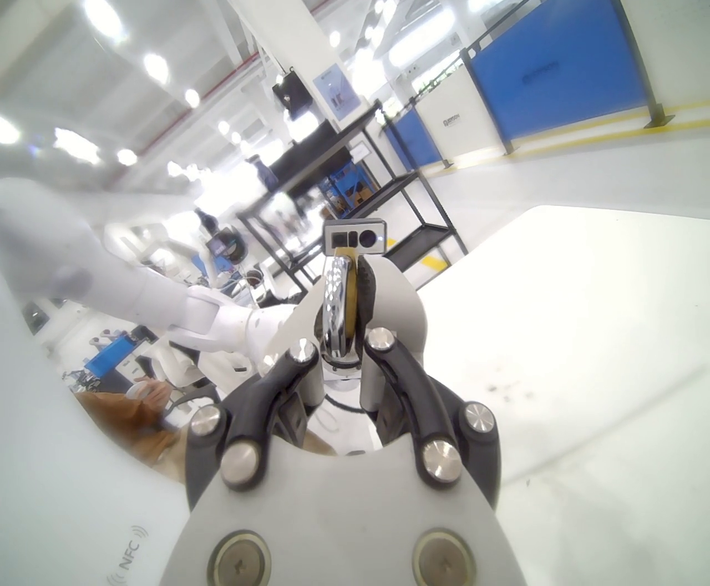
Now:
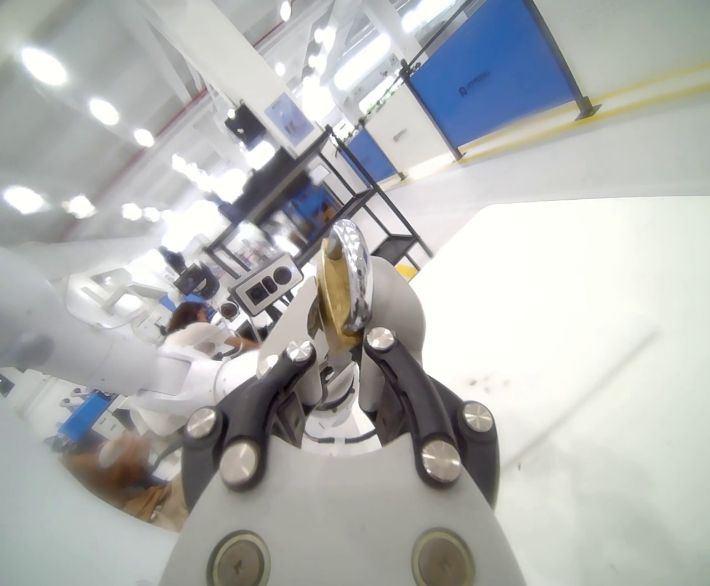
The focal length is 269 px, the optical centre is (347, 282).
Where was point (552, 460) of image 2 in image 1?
[567, 484]
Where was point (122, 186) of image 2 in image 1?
[168, 143]
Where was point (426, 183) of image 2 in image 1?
[472, 174]
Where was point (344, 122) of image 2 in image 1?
[393, 100]
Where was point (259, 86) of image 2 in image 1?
[311, 54]
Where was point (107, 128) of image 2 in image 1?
[158, 84]
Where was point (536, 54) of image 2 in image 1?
[612, 50]
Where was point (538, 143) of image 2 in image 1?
[599, 146]
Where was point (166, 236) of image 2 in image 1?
[202, 198]
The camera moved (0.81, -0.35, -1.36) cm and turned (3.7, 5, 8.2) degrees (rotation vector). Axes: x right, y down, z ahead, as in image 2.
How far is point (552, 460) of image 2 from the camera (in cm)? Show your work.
Match in image 1: (567, 484)
Lens distortion: too large to triangulate
Depth ≈ 25.7 cm
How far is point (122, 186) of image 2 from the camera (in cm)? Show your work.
Match in image 1: (168, 143)
Lens distortion: too large to triangulate
Depth ≈ 394.6 cm
